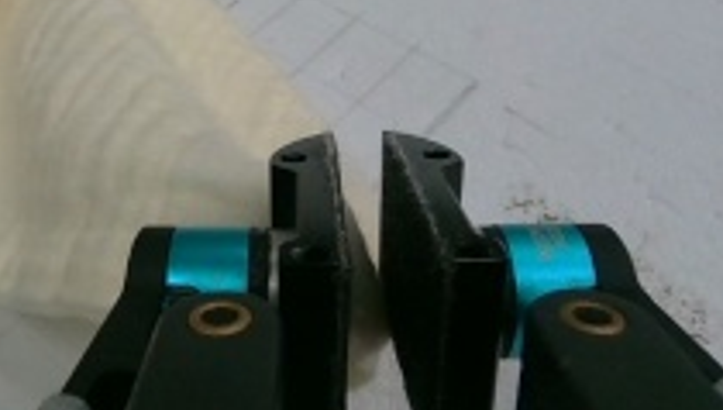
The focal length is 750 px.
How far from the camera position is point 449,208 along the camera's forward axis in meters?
0.086

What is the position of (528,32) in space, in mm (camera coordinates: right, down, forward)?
(44, -46, 205)

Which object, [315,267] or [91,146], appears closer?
[315,267]

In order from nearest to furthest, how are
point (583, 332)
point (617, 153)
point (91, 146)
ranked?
point (583, 332) < point (91, 146) < point (617, 153)

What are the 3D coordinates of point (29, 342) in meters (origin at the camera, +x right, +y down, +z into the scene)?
(-0.071, 0.029, 0.154)

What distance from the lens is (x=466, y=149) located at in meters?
0.183

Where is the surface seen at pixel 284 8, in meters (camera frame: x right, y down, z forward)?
(-0.022, -0.056, 0.211)

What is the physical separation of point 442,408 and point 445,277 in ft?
0.049

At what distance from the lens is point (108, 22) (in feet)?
0.539

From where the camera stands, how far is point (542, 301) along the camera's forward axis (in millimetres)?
75

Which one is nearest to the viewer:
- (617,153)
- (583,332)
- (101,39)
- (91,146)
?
(583,332)

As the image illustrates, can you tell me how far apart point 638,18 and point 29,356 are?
175 millimetres

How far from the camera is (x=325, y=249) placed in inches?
3.12

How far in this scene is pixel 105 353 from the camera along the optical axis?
70 millimetres

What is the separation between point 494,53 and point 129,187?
0.108 metres

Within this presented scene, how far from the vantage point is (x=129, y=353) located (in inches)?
2.78

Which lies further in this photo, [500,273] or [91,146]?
[91,146]

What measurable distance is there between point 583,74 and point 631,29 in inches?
0.87

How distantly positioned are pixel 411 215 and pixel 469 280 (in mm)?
15

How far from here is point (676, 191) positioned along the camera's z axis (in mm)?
177

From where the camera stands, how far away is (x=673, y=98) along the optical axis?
0.192 meters

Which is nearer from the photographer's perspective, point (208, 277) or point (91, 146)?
point (208, 277)

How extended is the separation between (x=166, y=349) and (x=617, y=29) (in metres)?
0.176
